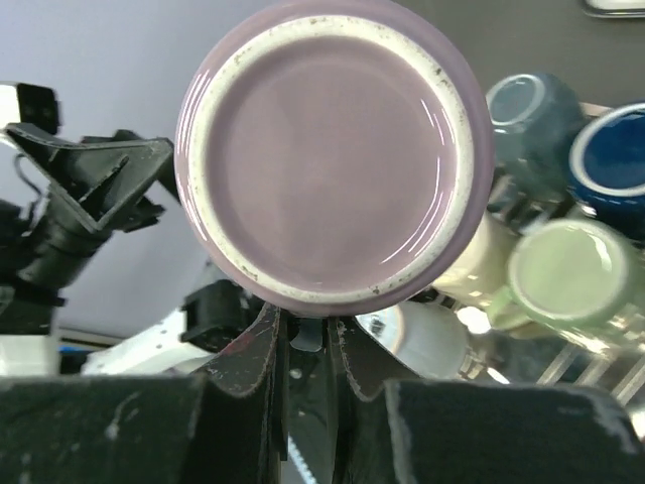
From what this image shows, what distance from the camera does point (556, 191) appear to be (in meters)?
0.357

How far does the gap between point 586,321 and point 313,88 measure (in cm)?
25.4

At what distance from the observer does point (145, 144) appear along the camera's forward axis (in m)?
0.284

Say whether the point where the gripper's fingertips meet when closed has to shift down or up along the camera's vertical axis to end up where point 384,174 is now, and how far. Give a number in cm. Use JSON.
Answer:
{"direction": "up", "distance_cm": 3.8}

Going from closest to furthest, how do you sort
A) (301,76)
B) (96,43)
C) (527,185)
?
(301,76)
(527,185)
(96,43)

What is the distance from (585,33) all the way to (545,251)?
286 mm

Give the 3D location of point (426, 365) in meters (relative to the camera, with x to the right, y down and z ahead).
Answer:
(0.098, 0.112, 0.368)

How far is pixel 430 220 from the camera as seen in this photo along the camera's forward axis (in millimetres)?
101

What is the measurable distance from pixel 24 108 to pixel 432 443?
0.413 m

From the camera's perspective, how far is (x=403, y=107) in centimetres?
9.6

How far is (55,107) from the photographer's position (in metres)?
0.354

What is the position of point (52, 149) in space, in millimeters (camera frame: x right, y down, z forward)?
(-199, -70, 288)

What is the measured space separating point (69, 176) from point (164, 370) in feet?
1.086

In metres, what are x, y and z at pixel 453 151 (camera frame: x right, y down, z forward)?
(0.032, -0.023, 0.096)

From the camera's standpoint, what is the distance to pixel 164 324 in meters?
0.528

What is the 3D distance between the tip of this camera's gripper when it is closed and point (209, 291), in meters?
0.399

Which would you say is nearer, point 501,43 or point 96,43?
point 501,43

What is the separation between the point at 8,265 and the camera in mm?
343

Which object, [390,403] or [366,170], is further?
[366,170]

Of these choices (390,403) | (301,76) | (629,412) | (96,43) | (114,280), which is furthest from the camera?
(114,280)

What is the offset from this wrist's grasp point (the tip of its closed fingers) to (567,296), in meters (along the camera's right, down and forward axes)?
(0.170, 0.015, 0.116)

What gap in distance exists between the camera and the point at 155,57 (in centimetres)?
63.3

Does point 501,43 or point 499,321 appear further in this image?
point 501,43

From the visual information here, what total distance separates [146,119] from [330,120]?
66.7cm

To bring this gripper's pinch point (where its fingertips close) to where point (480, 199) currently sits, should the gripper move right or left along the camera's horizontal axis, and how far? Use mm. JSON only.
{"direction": "right", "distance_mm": 44}

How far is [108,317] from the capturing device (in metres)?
0.794

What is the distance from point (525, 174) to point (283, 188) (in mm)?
314
